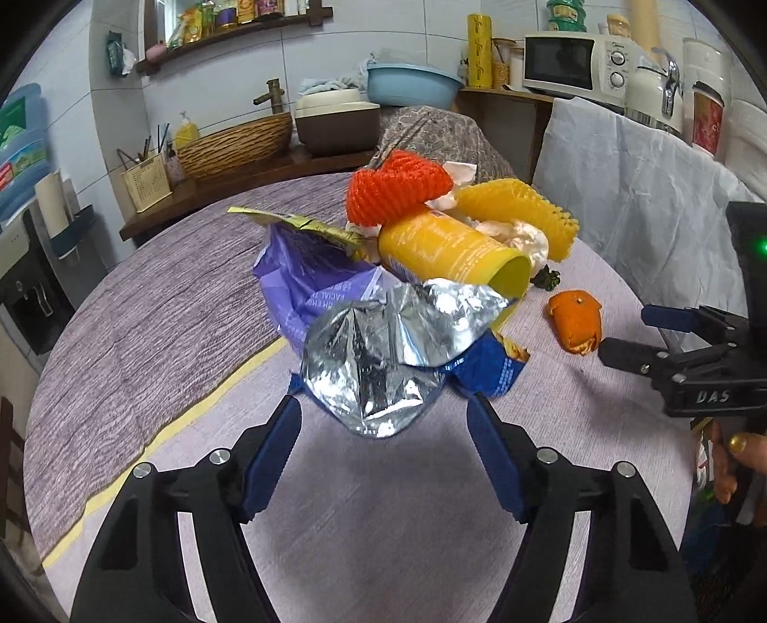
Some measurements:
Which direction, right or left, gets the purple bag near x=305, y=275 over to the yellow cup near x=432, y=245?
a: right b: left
a: right

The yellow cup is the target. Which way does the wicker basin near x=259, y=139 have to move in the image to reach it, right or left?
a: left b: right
b: right

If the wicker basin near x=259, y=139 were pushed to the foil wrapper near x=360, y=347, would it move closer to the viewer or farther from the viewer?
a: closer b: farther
a: closer

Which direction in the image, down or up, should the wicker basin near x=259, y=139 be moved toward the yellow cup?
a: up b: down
b: down

